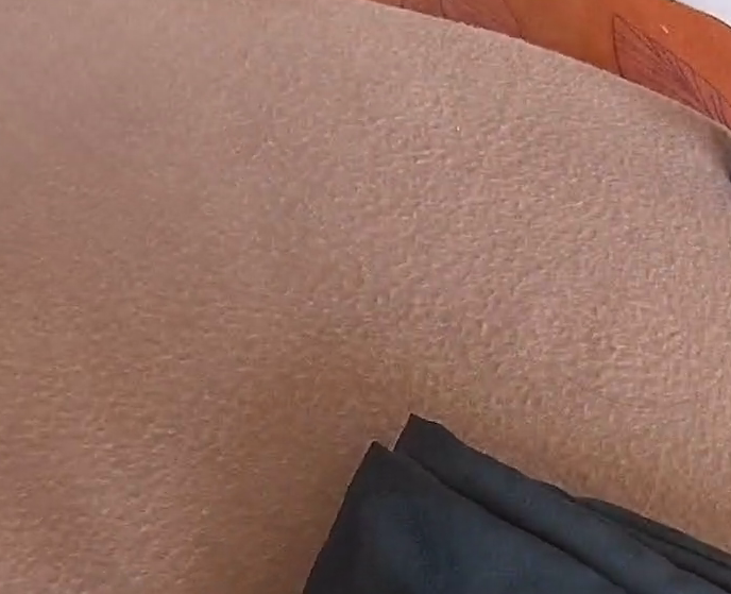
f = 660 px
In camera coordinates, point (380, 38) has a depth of twenty-five centimetres.
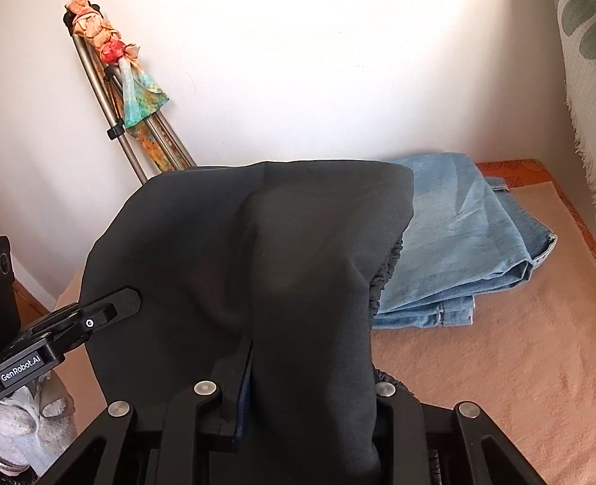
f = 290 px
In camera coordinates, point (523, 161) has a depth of thirty-six centimetres.
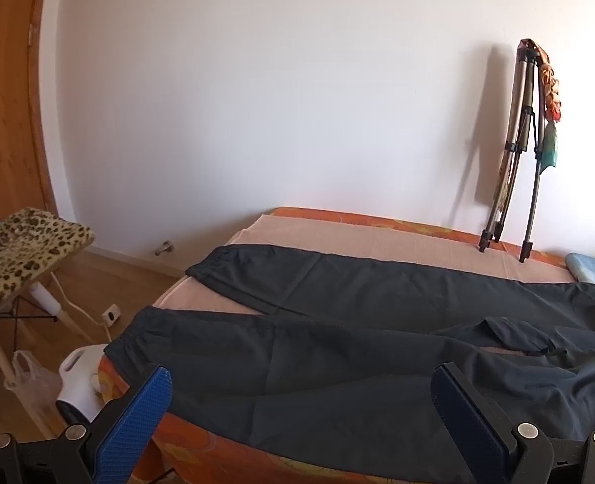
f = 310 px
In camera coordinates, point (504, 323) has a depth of thirty-three centimetres.
